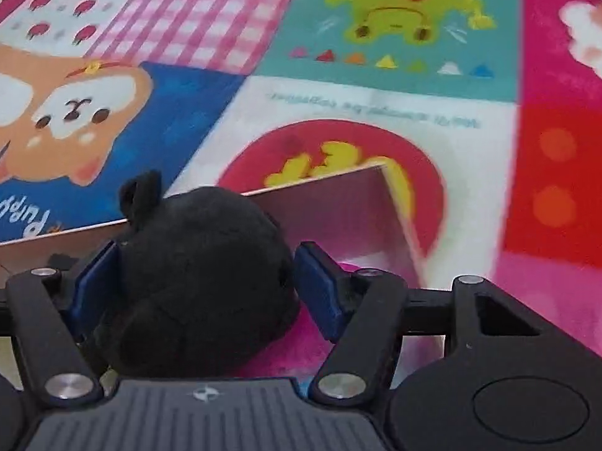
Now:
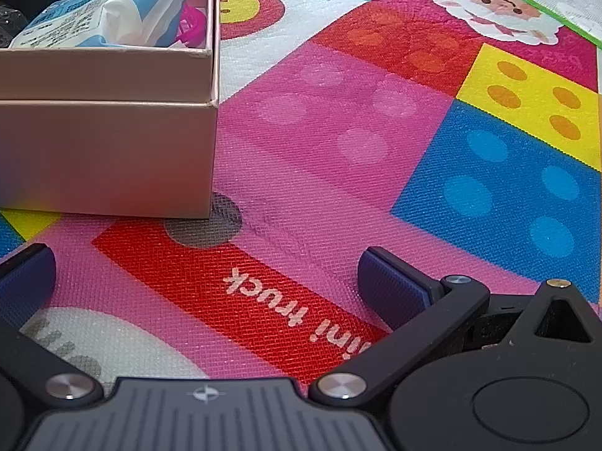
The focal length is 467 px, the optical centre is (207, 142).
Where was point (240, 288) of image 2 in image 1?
out of view
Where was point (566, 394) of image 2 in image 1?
on the gripper
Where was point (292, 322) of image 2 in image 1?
out of view
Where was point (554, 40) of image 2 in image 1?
out of view
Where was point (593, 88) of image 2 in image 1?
out of view
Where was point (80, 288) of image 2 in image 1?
out of view
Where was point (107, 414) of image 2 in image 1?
on the gripper
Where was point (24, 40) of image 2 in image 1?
out of view
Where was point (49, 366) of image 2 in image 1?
on the gripper
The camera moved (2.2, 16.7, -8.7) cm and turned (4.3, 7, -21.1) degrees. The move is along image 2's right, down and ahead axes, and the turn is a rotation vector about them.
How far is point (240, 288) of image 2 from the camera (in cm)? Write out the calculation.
Same point in image 1: out of view, so can't triangulate
Estimated depth ≈ 14.2 cm
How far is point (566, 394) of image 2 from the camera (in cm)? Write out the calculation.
Same point in image 1: it moves with the camera, so can't triangulate
Estimated depth ≈ 4.3 cm
